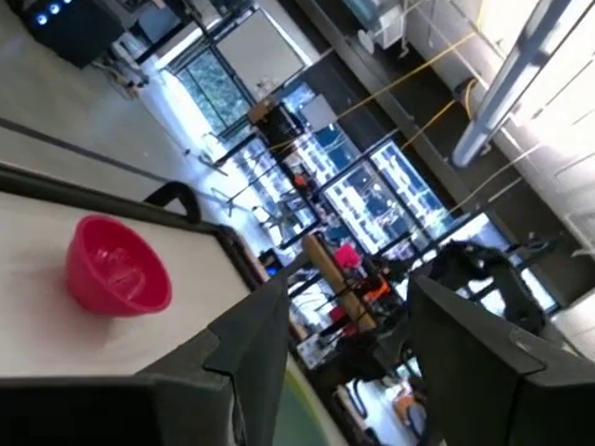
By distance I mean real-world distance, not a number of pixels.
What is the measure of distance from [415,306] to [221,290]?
0.645 meters

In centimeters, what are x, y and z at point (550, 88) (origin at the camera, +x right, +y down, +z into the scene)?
(206.1, -109.3, 317.3)

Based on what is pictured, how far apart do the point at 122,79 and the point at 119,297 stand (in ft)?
12.475

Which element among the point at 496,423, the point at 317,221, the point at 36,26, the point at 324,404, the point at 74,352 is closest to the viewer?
the point at 496,423

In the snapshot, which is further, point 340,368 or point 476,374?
point 340,368

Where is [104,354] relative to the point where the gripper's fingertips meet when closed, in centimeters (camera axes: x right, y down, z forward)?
(-19.5, 10.4, 27.0)

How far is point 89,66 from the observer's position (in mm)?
3327

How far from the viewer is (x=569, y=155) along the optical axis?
3464mm

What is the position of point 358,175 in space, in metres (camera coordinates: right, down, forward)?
(0.661, -0.510, 4.296)

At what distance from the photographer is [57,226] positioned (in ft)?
1.447

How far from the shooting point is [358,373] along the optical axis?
0.757 m

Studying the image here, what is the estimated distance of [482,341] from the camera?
67mm

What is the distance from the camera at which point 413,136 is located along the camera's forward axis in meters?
4.366

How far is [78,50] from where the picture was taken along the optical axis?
294.4 centimetres

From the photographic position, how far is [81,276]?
371 mm

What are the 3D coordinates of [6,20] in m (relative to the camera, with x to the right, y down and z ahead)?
(-1.833, -1.279, 2.584)

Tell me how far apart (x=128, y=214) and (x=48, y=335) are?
0.263 meters

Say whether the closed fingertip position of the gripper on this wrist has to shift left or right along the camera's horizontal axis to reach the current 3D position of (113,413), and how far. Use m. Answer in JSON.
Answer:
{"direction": "left", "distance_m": 0.030}

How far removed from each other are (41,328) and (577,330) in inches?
183.49

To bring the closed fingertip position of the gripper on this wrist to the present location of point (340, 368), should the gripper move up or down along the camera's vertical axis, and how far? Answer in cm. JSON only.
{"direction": "down", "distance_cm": 25.6}

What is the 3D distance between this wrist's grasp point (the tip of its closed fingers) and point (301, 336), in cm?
75.9

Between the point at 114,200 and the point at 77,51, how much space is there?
9.852 feet

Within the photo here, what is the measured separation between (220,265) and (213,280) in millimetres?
76

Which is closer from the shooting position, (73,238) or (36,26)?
(73,238)

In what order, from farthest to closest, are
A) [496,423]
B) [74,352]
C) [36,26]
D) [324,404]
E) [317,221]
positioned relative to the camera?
[317,221]
[36,26]
[324,404]
[74,352]
[496,423]

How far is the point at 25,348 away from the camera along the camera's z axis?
0.311m

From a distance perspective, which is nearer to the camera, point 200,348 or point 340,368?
point 200,348
